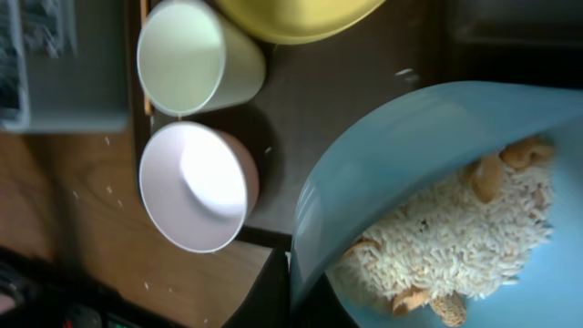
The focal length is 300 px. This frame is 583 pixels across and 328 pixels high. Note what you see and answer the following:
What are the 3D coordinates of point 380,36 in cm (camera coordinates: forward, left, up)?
(23.0, -7.1, 9.8)

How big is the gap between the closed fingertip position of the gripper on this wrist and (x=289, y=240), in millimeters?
197

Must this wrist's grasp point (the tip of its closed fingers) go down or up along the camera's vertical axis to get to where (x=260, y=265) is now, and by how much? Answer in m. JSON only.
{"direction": "down", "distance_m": 0.072}

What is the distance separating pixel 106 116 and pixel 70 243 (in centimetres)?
23.5

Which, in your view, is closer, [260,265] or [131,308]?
[260,265]

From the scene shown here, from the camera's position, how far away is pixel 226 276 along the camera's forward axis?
0.328 meters

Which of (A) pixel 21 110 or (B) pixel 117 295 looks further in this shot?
(B) pixel 117 295

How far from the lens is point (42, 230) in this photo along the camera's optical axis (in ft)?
1.489

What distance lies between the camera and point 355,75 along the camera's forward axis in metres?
0.241

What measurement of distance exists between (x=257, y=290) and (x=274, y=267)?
0.035 feet

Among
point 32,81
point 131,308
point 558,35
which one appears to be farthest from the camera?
point 131,308

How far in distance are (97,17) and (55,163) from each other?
23.7 cm

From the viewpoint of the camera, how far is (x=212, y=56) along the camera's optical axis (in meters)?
0.275

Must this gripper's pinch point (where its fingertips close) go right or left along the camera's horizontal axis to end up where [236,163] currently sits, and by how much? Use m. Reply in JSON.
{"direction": "left", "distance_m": 0.043}

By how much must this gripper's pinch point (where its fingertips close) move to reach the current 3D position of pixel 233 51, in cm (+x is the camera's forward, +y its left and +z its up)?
(11.4, 3.9, 11.4)

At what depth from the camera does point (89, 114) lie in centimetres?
30.7

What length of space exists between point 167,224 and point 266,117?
0.143 m

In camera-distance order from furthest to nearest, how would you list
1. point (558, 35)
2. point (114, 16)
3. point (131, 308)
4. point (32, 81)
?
point (131, 308), point (114, 16), point (32, 81), point (558, 35)

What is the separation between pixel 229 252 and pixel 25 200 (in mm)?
377

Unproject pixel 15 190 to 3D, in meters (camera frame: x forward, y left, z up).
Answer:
(0.466, 0.436, -0.045)

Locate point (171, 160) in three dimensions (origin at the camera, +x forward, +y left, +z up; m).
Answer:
(0.302, 0.120, 0.002)

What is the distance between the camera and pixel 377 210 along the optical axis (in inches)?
2.60

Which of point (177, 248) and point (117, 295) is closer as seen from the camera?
point (177, 248)

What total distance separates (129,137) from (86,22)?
12.6 cm

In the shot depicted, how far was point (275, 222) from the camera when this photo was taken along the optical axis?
29.1 cm

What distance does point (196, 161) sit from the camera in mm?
310

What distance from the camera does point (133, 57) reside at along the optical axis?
32.3 centimetres
